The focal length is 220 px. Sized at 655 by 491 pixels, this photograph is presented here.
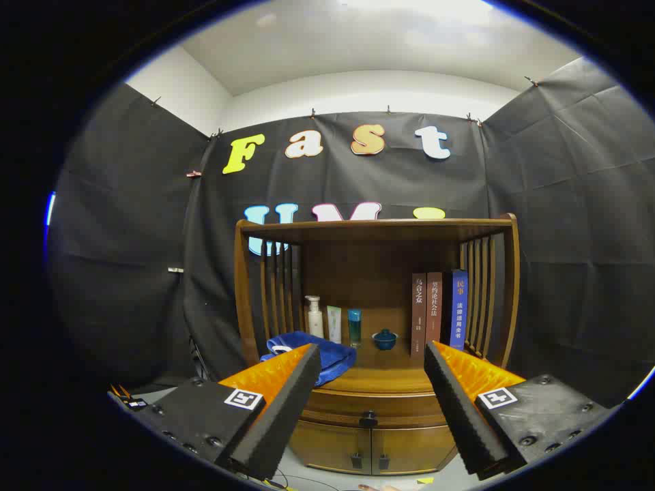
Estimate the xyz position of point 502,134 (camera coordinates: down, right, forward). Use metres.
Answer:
(-0.786, 0.957, 0.838)

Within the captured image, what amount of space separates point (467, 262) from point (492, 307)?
208 mm

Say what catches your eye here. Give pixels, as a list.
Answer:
- cabinet [376,423]

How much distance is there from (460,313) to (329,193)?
3.022 feet

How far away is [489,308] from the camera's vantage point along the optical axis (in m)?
0.380

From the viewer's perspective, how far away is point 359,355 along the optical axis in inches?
21.58

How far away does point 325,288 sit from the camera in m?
0.760

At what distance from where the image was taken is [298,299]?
725 mm

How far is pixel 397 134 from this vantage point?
1135 millimetres

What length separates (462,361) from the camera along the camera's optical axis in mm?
91

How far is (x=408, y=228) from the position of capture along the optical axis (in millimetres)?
407

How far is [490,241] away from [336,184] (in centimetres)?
88.5

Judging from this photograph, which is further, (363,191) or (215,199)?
(215,199)

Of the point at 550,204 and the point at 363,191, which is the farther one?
the point at 363,191

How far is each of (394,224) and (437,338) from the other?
0.370m

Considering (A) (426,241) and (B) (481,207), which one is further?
(B) (481,207)

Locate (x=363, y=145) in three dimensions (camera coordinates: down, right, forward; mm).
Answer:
(-667, 178, 1167)

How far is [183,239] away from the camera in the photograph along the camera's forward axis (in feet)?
4.031
